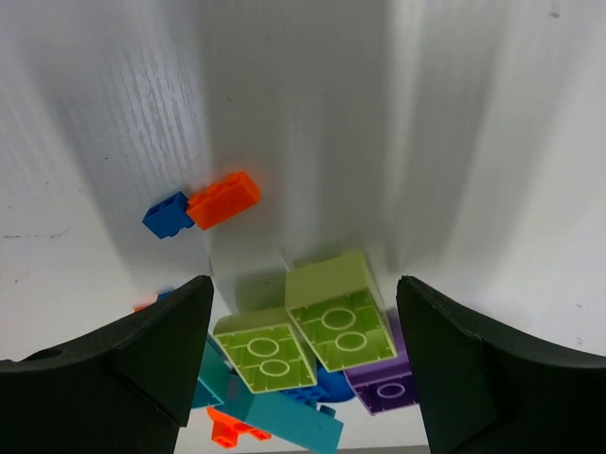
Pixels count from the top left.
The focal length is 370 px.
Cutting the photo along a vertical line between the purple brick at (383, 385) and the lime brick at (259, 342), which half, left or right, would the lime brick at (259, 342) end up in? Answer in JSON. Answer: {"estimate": "left"}
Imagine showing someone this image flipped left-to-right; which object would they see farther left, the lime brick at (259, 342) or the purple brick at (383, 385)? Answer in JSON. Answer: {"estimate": "the purple brick"}
